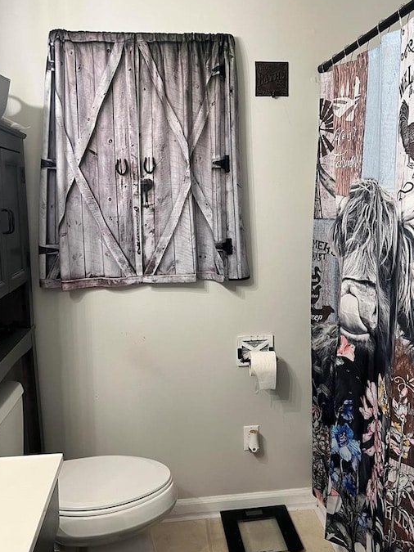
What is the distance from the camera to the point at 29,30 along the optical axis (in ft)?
6.69

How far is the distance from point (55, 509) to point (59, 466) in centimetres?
10

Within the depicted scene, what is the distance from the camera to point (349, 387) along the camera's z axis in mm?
1724

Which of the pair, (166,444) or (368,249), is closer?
(368,249)

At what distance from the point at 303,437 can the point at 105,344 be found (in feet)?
3.25

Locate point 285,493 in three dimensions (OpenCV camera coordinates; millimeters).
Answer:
(359, 984, 2455)

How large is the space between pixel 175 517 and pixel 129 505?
694 millimetres

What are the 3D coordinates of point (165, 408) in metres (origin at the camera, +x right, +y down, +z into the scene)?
(-0.18, 0.57, 2.34)

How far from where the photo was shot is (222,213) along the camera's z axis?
7.22 ft

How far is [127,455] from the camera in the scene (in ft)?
7.46

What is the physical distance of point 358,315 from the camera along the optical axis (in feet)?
5.47

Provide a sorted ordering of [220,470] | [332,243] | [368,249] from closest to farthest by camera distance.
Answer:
[368,249] → [332,243] → [220,470]

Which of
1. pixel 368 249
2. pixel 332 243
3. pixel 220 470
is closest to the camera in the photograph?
pixel 368 249

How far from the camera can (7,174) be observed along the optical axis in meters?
1.89

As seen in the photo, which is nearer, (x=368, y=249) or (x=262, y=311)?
(x=368, y=249)

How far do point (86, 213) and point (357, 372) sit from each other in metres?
1.19

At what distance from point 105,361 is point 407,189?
4.73 ft

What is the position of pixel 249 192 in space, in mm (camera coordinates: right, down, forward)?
(179, -355, 2244)

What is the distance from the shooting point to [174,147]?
2127 mm

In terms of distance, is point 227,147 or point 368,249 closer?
point 368,249

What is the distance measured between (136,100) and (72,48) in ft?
1.02

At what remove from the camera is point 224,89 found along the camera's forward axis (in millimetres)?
2118

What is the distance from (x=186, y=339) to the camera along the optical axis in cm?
230
